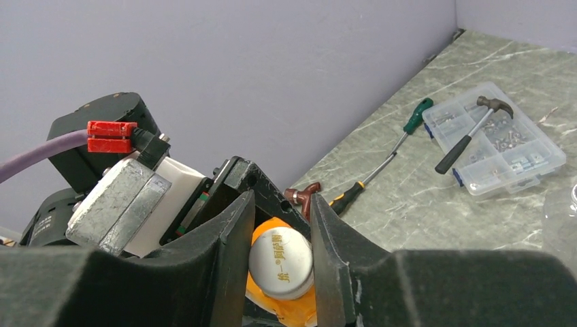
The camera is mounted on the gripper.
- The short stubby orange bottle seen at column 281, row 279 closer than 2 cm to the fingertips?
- No
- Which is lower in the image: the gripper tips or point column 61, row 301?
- Point column 61, row 301
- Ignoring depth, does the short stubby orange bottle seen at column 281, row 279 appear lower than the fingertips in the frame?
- Yes
